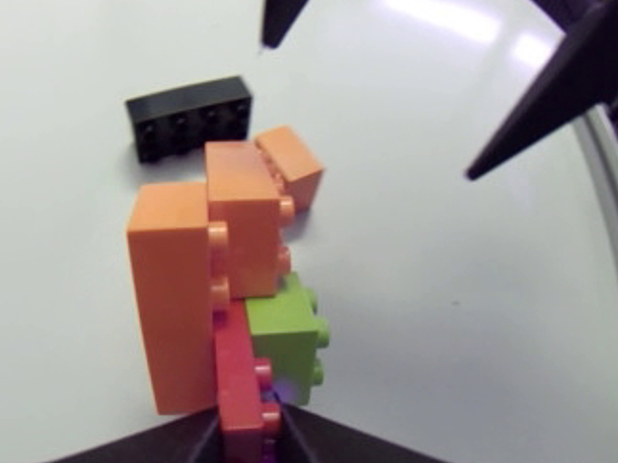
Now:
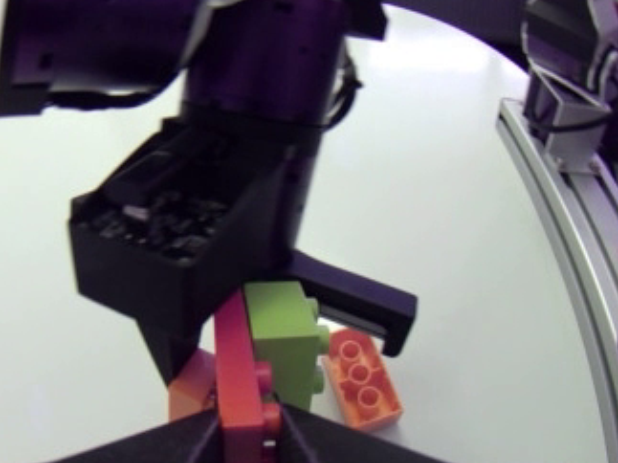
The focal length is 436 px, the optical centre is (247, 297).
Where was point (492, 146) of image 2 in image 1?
hidden
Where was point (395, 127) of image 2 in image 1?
[461, 55]
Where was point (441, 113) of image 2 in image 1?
[507, 61]
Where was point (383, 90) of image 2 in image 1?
[447, 16]
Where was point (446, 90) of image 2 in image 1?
[512, 42]
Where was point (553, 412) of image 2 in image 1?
[598, 431]
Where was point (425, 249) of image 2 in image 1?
[493, 199]
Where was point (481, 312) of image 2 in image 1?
[546, 294]
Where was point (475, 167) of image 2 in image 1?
hidden
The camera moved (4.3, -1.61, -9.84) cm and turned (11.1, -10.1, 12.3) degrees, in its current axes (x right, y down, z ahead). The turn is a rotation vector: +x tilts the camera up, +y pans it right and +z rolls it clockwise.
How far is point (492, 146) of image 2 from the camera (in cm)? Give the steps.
Same point in image 1: hidden, so can't triangulate
Estimated depth ≈ 36.8 cm
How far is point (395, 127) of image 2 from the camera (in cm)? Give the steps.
Same point in image 1: (461, 55)
Lens distortion: too large to triangulate
Estimated depth ≈ 40.3 cm
